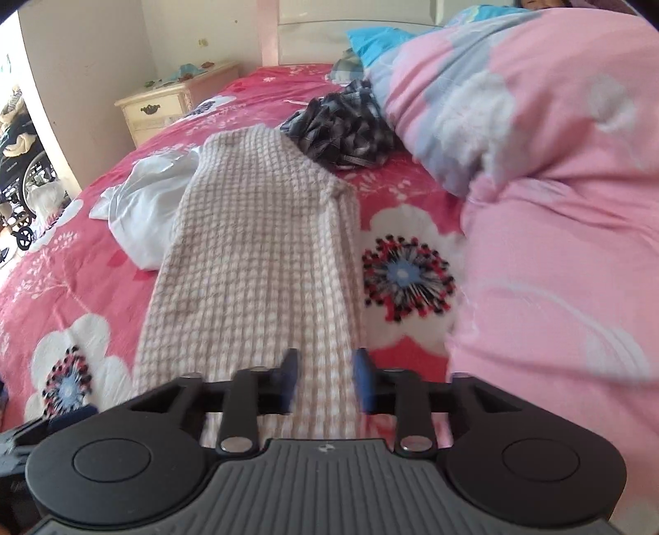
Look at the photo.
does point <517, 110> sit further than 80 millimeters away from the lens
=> yes
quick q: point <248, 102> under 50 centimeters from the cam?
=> no
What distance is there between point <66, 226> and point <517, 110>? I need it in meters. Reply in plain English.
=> The real-world distance between point <66, 226> and point <517, 110> is approximately 0.781 meters.
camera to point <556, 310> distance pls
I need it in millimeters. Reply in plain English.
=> The z-distance from the camera to point <556, 310> is 144 millimeters.
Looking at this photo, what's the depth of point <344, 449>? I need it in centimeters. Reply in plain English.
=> In camera coordinates, point <344, 449> has a depth of 5.6 centimeters.
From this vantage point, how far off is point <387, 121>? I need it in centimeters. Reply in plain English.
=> Point <387, 121> is at a depth of 50.2 centimeters.
